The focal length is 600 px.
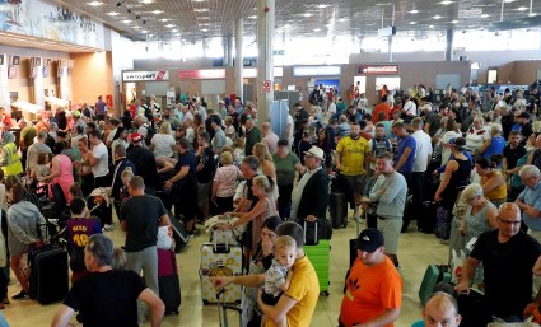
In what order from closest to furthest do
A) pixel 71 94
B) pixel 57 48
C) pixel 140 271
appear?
pixel 140 271 → pixel 57 48 → pixel 71 94

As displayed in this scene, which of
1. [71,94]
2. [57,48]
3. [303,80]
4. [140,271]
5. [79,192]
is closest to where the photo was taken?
[140,271]

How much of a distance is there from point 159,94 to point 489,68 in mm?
19299

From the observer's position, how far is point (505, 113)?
14078 mm

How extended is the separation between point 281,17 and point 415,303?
62.7 ft

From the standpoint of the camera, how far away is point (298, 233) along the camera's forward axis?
4.00m

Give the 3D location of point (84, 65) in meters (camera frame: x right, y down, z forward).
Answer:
(-8.21, -4.30, 26.00)

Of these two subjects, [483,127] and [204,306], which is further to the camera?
[483,127]

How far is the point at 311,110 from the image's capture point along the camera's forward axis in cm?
1618

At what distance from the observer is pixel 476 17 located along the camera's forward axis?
2783cm

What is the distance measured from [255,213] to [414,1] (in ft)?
52.8

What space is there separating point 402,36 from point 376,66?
46.4 ft

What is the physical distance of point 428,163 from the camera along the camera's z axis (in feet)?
34.6

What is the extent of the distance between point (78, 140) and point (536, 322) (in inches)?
322

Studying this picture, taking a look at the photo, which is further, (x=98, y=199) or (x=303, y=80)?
(x=303, y=80)

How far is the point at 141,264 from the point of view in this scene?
5.58 m

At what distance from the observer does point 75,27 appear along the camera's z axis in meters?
19.1

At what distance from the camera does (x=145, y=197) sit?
548 centimetres

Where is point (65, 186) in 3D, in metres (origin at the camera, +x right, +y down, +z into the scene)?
(-2.84, 0.31, 8.02)

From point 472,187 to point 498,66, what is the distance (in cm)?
3219

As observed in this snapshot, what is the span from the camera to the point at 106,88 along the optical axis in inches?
1038

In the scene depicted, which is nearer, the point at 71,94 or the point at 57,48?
the point at 57,48

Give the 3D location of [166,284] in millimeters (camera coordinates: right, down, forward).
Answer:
(-1075, 1239, 6013)
